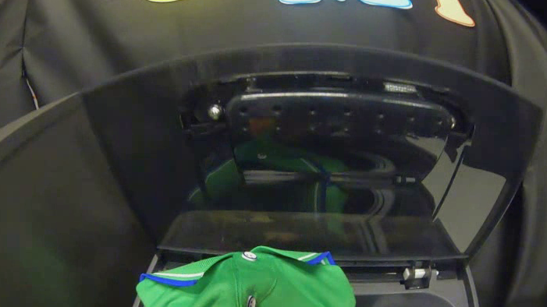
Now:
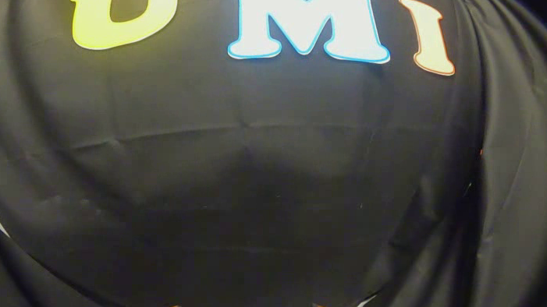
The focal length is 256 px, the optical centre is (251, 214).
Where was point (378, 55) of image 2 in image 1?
[402, 3]
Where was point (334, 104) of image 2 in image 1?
[374, 37]
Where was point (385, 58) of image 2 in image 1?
[408, 5]
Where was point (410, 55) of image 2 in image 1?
[431, 7]
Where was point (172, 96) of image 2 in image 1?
[236, 31]
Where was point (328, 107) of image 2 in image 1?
[369, 39]
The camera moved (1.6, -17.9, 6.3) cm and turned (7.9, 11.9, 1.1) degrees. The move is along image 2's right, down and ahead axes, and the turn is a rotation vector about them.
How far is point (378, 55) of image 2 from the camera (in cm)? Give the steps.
Match in image 1: (402, 3)
Lens distortion: too large to triangulate
Estimated depth ≈ 41.7 cm
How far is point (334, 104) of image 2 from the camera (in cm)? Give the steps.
Match in image 1: (374, 37)
Lens distortion: too large to triangulate
Estimated depth ≈ 50.6 cm
